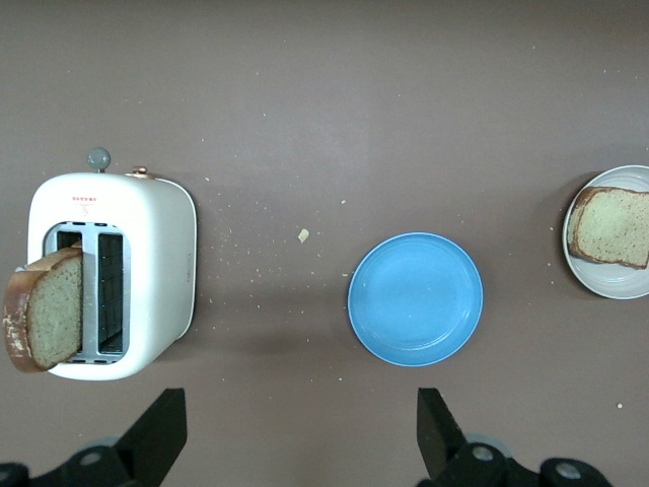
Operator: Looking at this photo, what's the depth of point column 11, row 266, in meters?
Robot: 0.556 m
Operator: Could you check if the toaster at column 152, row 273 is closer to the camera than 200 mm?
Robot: no
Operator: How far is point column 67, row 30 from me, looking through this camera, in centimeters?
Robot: 52.8 cm
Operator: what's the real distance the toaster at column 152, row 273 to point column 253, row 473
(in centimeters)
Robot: 38.3 cm
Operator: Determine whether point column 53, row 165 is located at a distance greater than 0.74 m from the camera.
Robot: no
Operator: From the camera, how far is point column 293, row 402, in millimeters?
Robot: 599 mm
